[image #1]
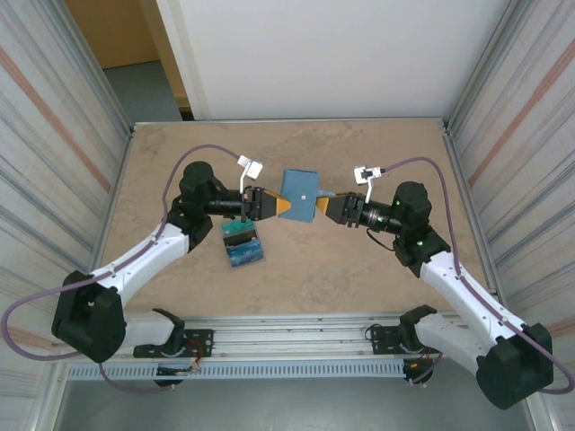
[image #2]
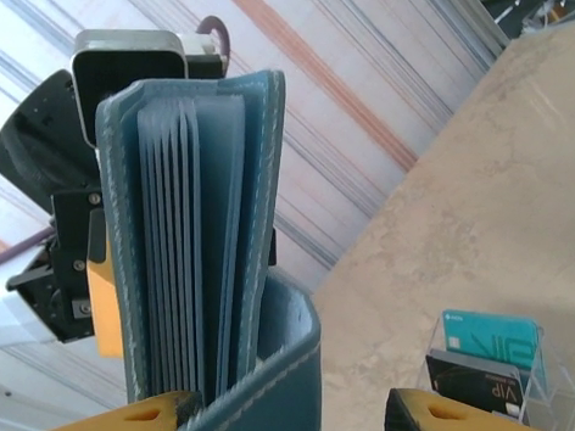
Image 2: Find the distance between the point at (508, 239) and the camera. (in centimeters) 51.1
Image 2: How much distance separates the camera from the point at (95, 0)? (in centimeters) 68.1
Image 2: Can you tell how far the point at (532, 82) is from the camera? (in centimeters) 67.5
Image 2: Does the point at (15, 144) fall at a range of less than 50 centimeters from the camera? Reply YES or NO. YES
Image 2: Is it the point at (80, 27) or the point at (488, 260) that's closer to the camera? point at (488, 260)
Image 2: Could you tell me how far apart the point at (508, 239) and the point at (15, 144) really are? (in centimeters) 46.3
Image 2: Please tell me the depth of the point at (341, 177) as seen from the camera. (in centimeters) 82.4
